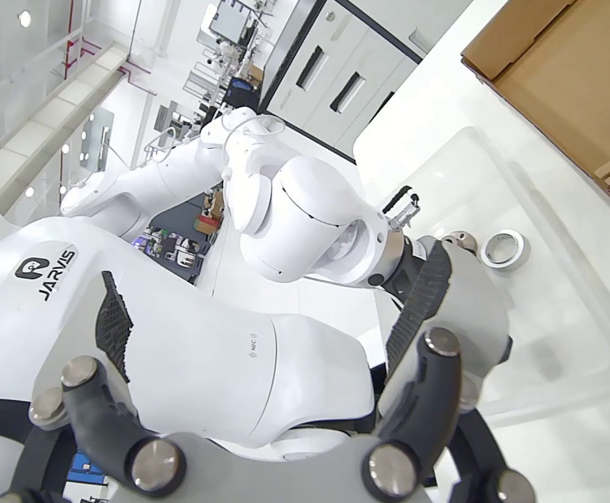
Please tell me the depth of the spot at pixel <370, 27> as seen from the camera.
Approx. 81.2 cm.
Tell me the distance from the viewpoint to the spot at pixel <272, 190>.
Approx. 25.2 cm.
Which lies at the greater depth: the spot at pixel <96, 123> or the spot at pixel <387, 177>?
The spot at pixel <96, 123>.
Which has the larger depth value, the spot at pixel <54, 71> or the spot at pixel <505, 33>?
The spot at pixel <54, 71>.
